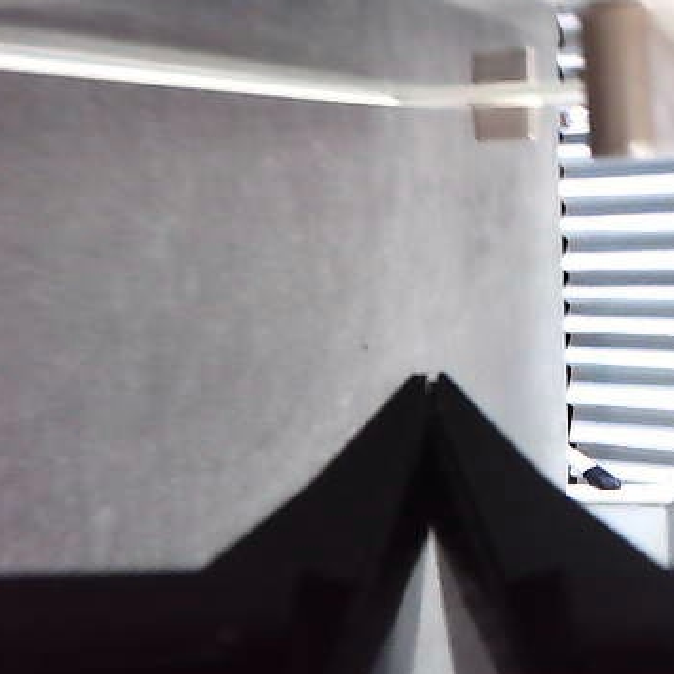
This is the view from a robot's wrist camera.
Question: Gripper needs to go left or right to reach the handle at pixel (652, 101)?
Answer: right

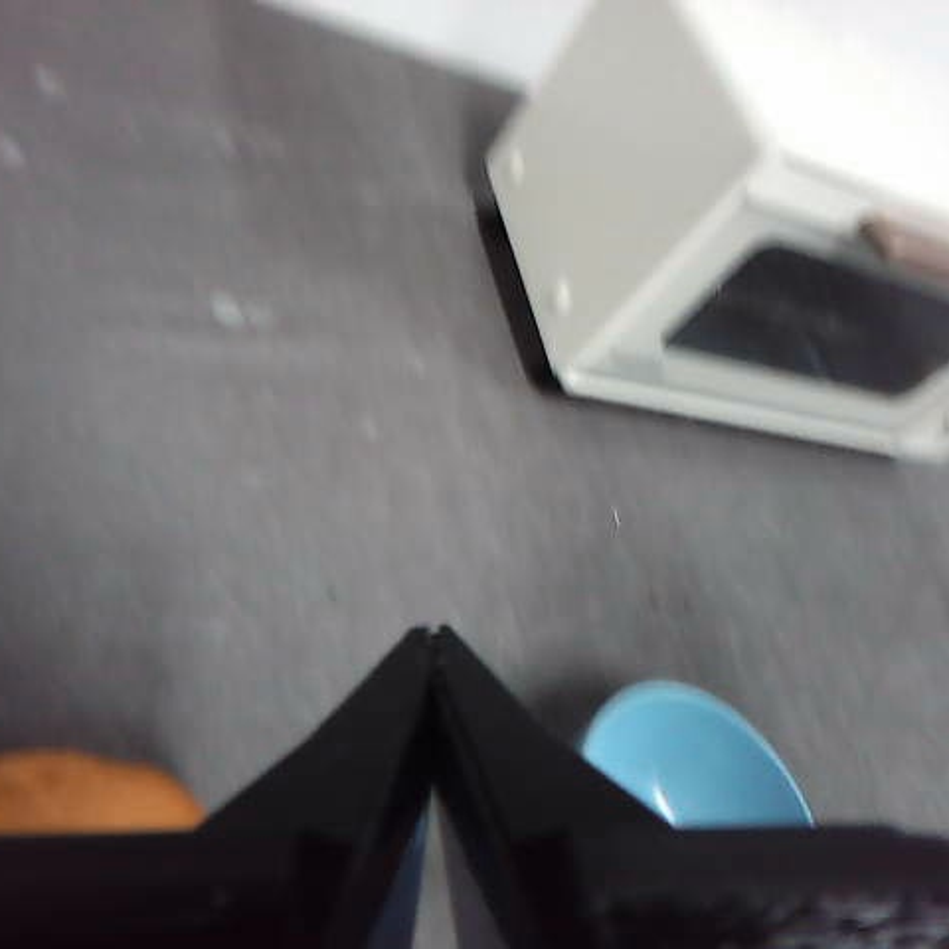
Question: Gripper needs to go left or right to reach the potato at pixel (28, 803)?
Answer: left

